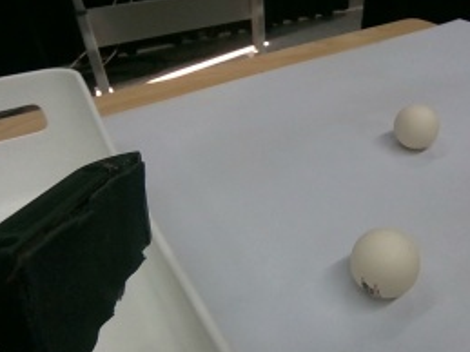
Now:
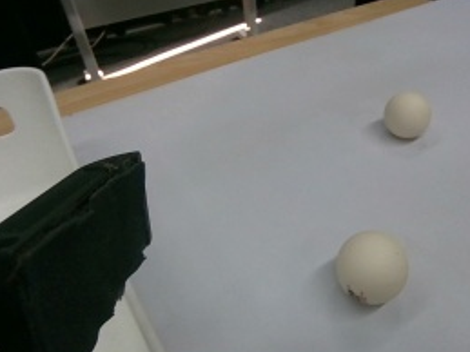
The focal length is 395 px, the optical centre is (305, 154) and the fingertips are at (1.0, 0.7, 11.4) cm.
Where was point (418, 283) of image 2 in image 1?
[428, 280]
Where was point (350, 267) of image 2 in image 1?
[364, 261]
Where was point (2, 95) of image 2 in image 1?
[38, 93]
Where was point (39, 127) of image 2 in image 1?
[73, 125]
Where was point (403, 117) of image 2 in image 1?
[413, 127]
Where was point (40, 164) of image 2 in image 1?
[74, 160]
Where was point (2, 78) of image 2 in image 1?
[38, 78]
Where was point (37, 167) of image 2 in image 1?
[70, 164]
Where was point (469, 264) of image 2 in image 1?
out of view
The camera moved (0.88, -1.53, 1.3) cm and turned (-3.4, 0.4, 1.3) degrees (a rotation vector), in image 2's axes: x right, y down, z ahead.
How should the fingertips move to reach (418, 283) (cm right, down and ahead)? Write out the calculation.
Same point in image 1: (428, 280)
Lens distortion: small
Corrected for the turn = (428, 280) rotated by (3.4, -0.4, -1.3) degrees = (425, 252)
Shift in y = 252 - 283 = -31 px
Pixels from centre = 252 - 154 = 98 px
Depth = (focal length × move down - pixels from centre × move ahead) / shift = (395 × (-1.53) - 98 × 1.3) / (-31) = (-604.35 - 127.4) / (-31) = -731.75 / (-31) = 23.6 cm
Right of the camera = (x - centre x) × depth / focal length = (418 - 305) × 23.6 / 395 = 6.8 cm
Down from the camera = (y - centre y) × depth / focal length = (283 - 154) × 23.6 / 395 = 7.7 cm
From the fingertips = (right, down, depth) - fingertips = (6.8, 7.7, 23.6) - (1.0, 0.7, 11.4) = (5.8, 7.0, 12.2) cm
Between the fingers? no
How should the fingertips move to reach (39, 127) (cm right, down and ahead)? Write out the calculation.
Same point in image 1: (73, 125)
Lens distortion: small, but the parallax is too slight for a reliable depth
Depth by eye ≈ 26.7 cm
Right of the camera ≈ -18.2 cm
Down from the camera ≈ -1.8 cm
From the fingertips = (right, down, depth) - fingertips = (-18.2, -1.8, 26.7) - (1.0, 0.7, 11.4) = (-19.2, -2.5, 15.3) cm
Between the fingers? no
